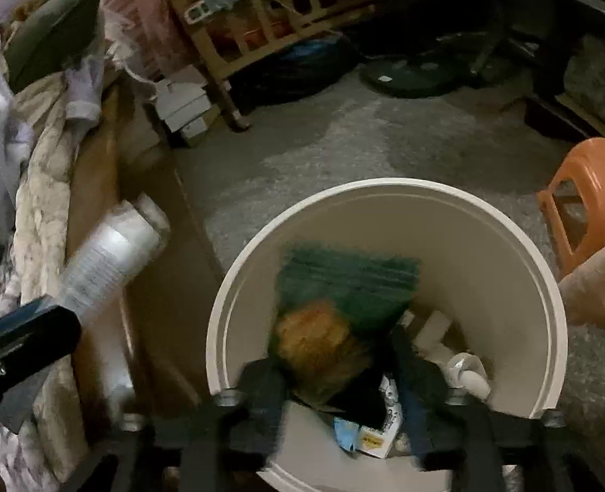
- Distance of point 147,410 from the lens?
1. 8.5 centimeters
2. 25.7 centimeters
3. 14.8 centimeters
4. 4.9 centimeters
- 3. 14.8 centimeters
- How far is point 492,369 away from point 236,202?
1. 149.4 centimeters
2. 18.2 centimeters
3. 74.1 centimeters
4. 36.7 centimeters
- 3. 74.1 centimeters
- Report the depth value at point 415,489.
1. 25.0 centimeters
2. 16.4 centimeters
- 2. 16.4 centimeters
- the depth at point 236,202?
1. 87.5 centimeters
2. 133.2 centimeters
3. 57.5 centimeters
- 1. 87.5 centimeters
